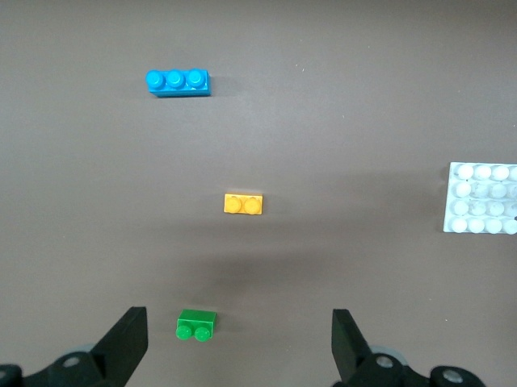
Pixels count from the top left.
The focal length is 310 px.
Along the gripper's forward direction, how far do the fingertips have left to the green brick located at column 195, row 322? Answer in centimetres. 36.9 cm
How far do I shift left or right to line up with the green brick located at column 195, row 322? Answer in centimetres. 10.7 cm to the left
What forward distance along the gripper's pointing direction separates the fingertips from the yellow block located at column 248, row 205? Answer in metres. 0.357 m
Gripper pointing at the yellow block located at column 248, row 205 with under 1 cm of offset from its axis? nope
